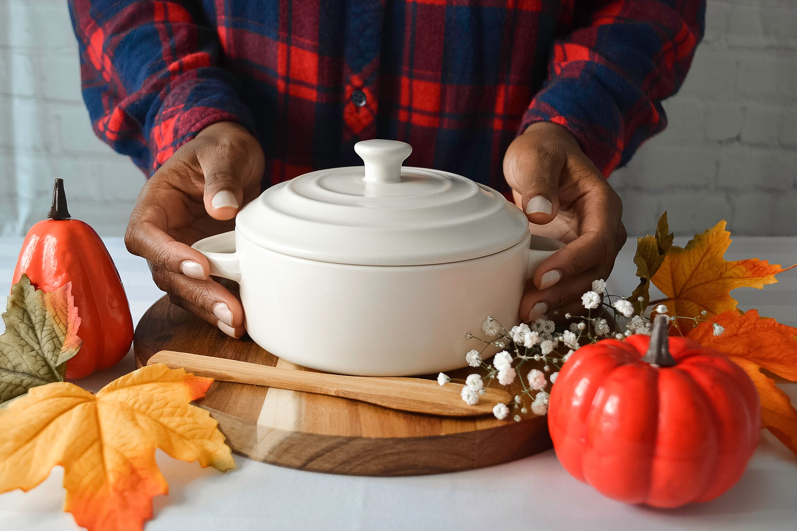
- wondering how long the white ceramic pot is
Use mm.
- 211 mm
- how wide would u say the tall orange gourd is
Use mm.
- 65 mm
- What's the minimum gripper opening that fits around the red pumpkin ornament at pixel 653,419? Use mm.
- 104 mm
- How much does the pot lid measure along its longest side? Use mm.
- 172 mm
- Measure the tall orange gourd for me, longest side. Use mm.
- 121 mm
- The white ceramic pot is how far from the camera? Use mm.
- 502 mm
